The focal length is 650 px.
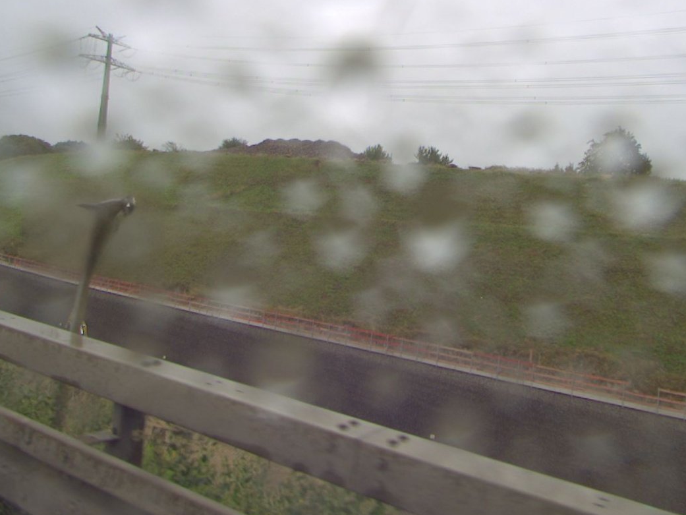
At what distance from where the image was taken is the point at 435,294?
177 feet

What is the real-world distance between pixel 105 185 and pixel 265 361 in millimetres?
52586

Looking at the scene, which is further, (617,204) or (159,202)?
(617,204)

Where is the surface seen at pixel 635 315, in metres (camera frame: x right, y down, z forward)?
(20.65, 3.93, 45.08)

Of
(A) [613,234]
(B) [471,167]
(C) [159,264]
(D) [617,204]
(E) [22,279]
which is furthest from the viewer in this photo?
(B) [471,167]

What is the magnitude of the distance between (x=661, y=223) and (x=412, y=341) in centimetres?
2529

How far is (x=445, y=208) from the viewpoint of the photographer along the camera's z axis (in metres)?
70.0

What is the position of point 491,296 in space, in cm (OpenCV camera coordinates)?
(1196, 297, 5160)

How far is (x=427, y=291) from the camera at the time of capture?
54672 millimetres

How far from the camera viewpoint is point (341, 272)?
61.7 meters

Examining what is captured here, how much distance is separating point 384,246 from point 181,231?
199ft

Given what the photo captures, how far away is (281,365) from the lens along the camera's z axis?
53.7m

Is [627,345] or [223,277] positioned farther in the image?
[627,345]

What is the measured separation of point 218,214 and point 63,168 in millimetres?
751

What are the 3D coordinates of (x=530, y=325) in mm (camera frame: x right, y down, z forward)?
(13824, 4790, 47266)

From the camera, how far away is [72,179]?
312 centimetres

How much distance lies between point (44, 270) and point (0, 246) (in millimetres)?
200

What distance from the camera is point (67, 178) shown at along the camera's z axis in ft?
10.2

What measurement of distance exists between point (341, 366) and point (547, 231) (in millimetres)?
22062

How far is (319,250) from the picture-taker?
66799mm

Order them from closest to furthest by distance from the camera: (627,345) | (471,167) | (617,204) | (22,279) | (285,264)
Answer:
(22,279)
(627,345)
(617,204)
(285,264)
(471,167)

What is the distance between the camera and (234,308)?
332cm
